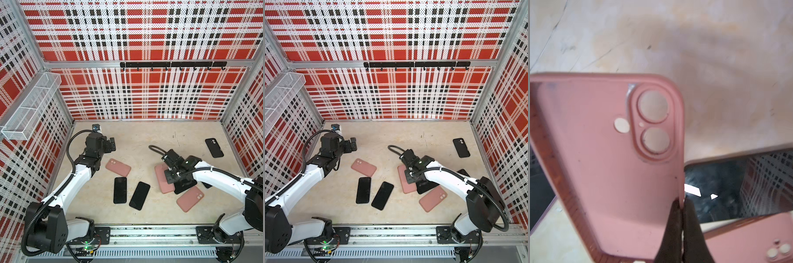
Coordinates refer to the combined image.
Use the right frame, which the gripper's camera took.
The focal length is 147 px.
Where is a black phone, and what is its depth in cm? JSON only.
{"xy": [746, 184], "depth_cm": 17.6}
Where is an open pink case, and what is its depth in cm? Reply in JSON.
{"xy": [605, 159], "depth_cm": 9.2}
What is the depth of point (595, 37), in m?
0.157
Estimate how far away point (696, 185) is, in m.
0.177
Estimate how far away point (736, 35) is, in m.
0.159
